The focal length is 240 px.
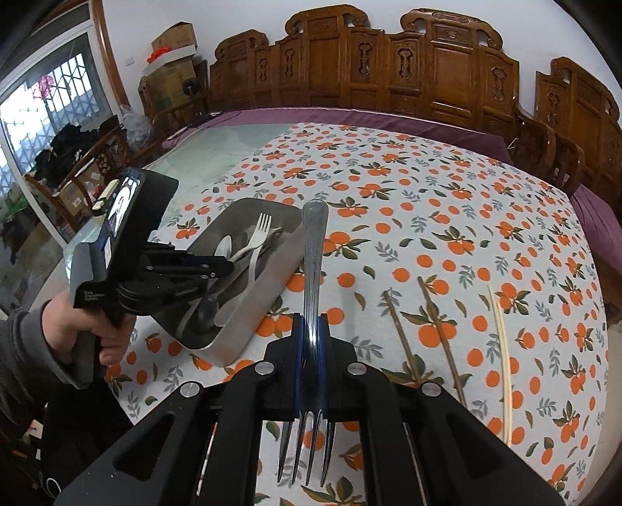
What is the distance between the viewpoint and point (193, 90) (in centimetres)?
129.5

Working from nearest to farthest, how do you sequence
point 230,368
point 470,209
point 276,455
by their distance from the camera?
1. point 276,455
2. point 230,368
3. point 470,209

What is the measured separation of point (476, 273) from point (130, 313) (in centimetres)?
37.5

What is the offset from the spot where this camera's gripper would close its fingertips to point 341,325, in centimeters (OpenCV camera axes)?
(3.3, 3.0, 11.9)

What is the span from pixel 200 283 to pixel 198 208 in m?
0.30

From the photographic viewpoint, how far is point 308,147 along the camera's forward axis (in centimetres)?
54.0

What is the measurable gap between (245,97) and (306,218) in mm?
1773

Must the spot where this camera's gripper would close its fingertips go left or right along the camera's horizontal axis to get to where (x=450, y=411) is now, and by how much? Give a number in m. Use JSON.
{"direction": "right", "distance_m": 0.042}

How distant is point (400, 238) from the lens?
0.31 m

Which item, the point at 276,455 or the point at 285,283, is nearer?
the point at 276,455

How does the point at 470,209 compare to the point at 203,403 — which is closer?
the point at 203,403

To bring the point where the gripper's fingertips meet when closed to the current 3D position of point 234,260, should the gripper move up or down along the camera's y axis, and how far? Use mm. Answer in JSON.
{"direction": "up", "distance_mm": 40}

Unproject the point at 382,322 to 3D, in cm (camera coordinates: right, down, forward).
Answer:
(7.8, 6.4, 24.3)

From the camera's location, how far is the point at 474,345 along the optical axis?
20.4 cm

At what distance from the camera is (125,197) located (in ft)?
0.46

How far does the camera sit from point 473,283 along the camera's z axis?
9.85 inches

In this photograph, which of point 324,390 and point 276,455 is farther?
point 276,455

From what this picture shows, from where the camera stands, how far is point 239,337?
229 millimetres

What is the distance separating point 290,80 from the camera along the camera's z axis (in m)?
1.18

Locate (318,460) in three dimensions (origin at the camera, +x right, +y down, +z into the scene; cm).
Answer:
(0.8, 17.7, 16.1)

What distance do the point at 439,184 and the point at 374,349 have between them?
335 mm

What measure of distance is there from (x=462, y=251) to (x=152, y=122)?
202.2cm

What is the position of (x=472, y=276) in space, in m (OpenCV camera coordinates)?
(0.210, 0.017, 0.257)

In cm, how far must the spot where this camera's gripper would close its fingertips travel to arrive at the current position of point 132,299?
13.2

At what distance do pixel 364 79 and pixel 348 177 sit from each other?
39.72 inches

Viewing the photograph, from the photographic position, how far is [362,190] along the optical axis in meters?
0.39

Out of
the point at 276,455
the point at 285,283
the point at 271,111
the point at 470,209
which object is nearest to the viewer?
the point at 276,455
